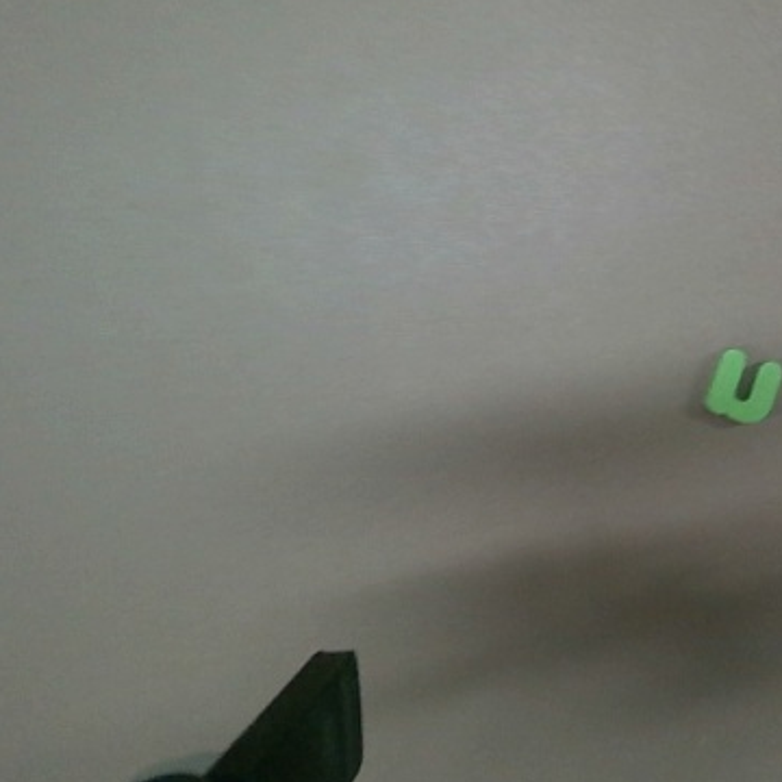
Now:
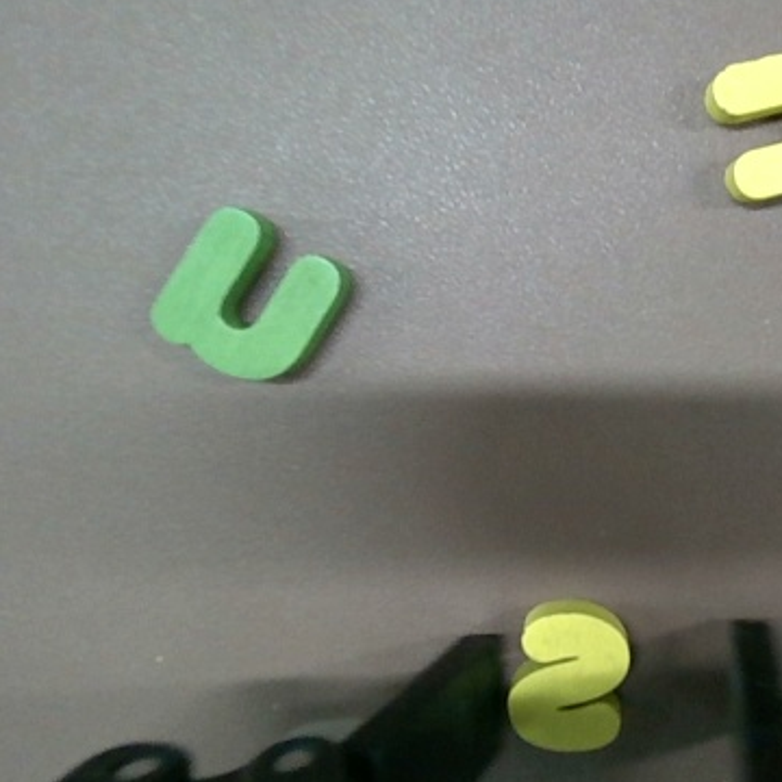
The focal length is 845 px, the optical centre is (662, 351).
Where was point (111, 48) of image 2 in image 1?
[659, 290]
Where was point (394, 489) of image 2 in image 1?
out of view
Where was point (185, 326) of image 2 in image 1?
[722, 405]
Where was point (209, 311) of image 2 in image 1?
[730, 396]
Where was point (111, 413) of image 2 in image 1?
[688, 451]
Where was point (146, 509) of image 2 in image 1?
[710, 490]
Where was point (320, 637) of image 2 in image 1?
out of view
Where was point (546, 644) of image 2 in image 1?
out of view
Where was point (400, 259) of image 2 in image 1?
out of view
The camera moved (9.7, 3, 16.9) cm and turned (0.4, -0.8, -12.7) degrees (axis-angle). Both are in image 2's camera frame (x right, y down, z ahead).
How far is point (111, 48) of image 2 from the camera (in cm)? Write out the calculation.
Match in image 1: (659, 290)
Lens distortion: small
Corrected for the turn = (659, 290) rotated by (-0.4, 0.8, 12.7) degrees = (684, 298)
Disparity in x = 684 − 111 = 573 px
Pixels from centre = 684 − 662 = 22 px
Depth = (focal length × move right − pixels from centre × move ahead) / disparity = (845 × 9.7 − 22 × 16.9) / 573 = (8196.5 − 371.8) / 573 = 7824.7 / 573 = 13.7 cm
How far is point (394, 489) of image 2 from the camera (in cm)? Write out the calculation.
Match in image 1: out of view, so can't triangulate
Depth by eye ≈ 14.5 cm
